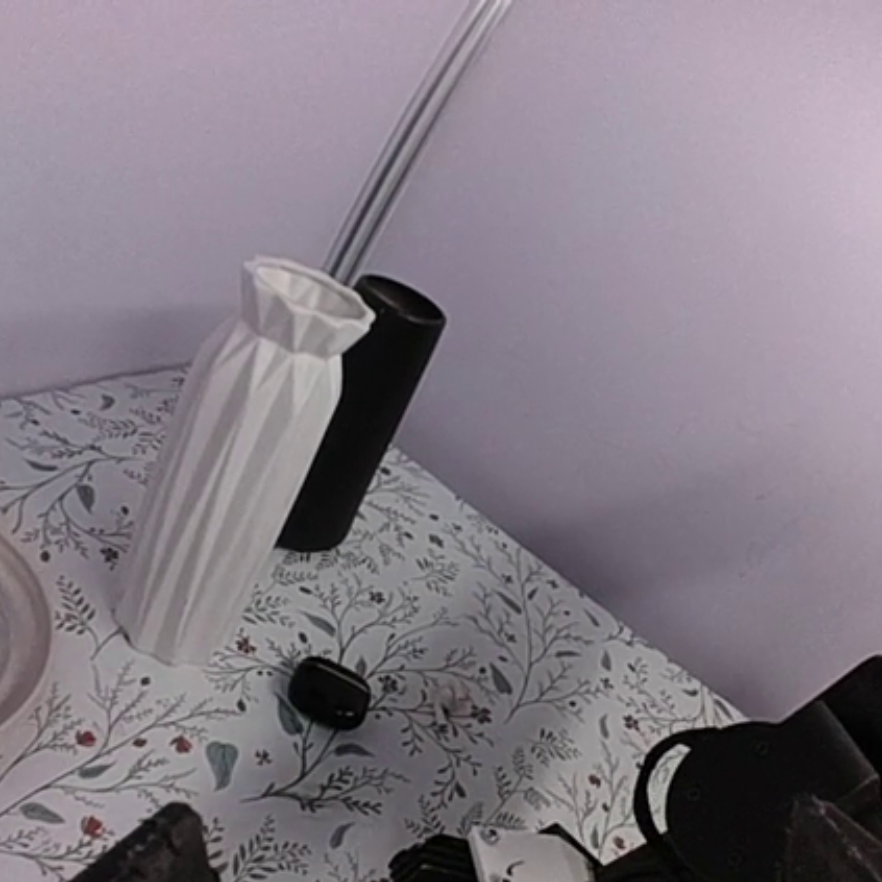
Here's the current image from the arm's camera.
- A helper must lay a rope straight from the camera to one object. Which requires the shortest rope, the black tube at pixel (384, 365) or the white vase at pixel (259, 397)?
[A] the white vase [B] the black tube
- A
- If this photo were converted to a disparity image with closer points shown lighter, which would be darker, the white vase at pixel (259, 397) or the black tube at pixel (384, 365)?
[A] the black tube [B] the white vase
- A
